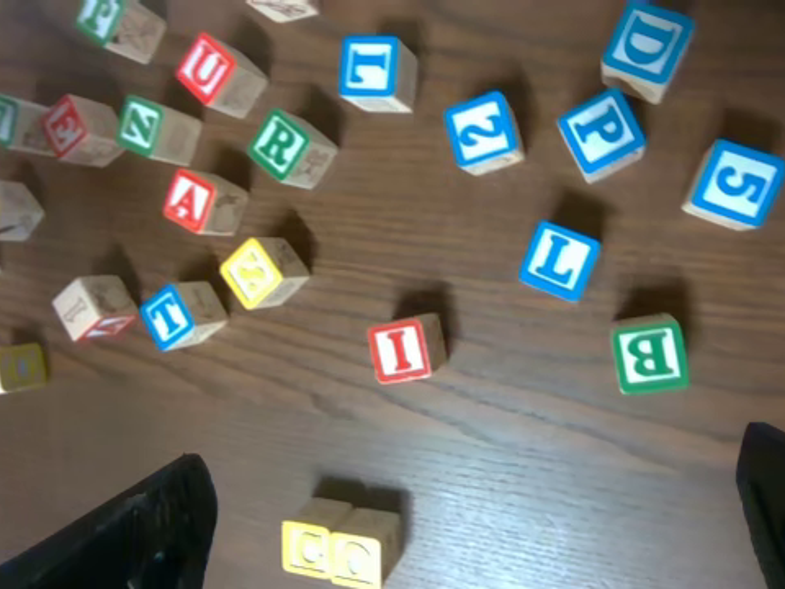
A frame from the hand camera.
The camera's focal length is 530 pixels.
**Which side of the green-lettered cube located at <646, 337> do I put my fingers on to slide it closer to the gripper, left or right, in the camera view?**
Right

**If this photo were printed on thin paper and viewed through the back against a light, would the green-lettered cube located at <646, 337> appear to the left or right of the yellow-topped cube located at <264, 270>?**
Left

